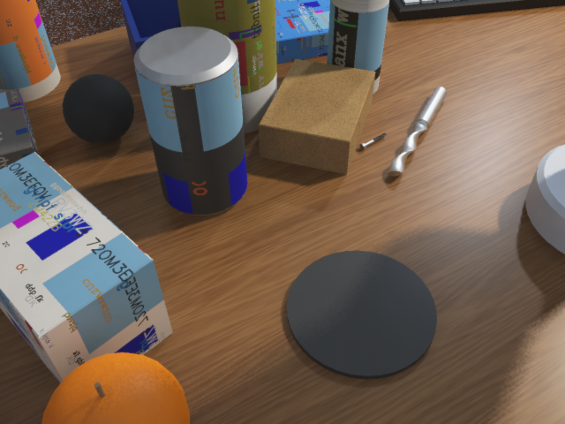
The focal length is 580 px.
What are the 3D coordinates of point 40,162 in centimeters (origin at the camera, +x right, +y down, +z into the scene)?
(-15.3, -3.2, 36.8)

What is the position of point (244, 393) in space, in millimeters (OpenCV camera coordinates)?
(-22, 105, 337)

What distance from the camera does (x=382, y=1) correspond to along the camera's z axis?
0.473 metres

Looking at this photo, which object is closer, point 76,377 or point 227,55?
point 76,377

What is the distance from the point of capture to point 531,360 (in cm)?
35.0

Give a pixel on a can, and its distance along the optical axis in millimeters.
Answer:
(194, 117), 366 millimeters

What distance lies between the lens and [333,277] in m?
0.389

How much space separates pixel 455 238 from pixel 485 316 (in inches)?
2.64

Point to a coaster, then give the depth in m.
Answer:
(361, 314), 0.369 m

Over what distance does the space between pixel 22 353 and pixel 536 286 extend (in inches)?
13.08

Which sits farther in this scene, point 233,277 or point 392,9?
point 392,9

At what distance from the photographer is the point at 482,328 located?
0.366 meters

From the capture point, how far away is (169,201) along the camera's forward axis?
0.436m

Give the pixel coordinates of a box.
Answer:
[72,273]

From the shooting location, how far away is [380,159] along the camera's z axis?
47.8 cm

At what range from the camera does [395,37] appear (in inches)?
24.07

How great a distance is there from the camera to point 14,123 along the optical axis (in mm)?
468

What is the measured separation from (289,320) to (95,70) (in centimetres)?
34.9

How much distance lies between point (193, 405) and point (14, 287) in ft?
0.386
